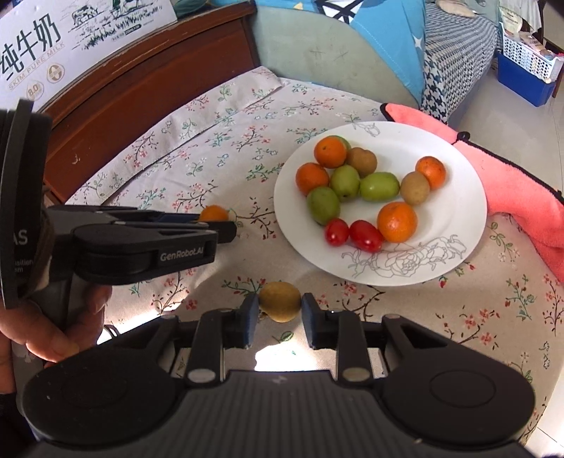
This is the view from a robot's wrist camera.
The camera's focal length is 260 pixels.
Input: Give me the range from the camera to the spot at 395,364.
1. 15 centimeters
2. 10 centimeters
3. 7 centimeters
4. 4 centimeters
Output: 3
Input: What distance separates the plate at 454,226 from the spot at 395,364?
1. 8 centimeters
2. 17 centimeters
Output: 2
Input: depth from camera for the plate at 454,226
1. 18 centimeters
2. 9 centimeters
3. 37 centimeters
4. 73 centimeters
Output: 1
Input: Estimate depth: the brownish-yellow fruit at 280,299.
1. 8 centimeters
2. 5 centimeters
3. 13 centimeters
4. 3 centimeters
Output: 3
Input: Using depth, how far is the brownish-yellow fruit at 280,299 from the spot at 326,28?
1. 40 centimeters
2. 85 centimeters
Output: 1
